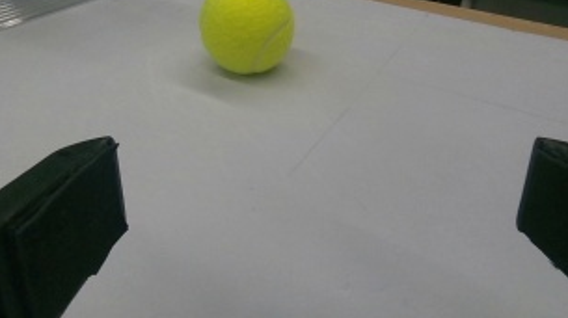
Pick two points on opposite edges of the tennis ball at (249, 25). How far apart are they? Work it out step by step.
True size ≈ 6.2 cm
Opposite edges: (200, 25), (293, 25)
Size in the image = 293 − 200 = 93 px
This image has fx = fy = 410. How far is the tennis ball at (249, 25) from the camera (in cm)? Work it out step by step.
Distance = focal length × true size ÷ size in the image = 410 × 6.2 ÷ 93 = 27.3 cm
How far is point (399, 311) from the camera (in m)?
0.154
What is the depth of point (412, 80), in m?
0.297
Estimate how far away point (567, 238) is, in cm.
8.0
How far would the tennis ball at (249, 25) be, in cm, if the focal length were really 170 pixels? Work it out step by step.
Distance = focal length × true size ÷ size in the image = 170 × 6.2 ÷ 93 = 11.3 cm
